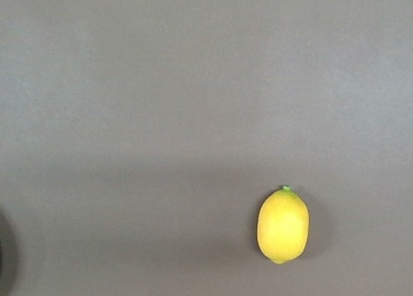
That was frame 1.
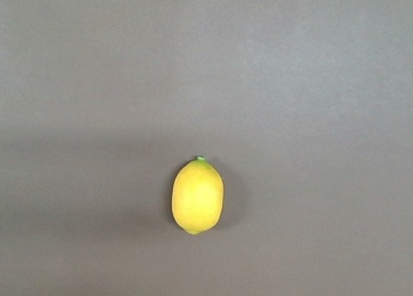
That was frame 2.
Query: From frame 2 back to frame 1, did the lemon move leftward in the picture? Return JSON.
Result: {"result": "no"}
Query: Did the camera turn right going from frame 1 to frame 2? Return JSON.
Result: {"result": "yes"}
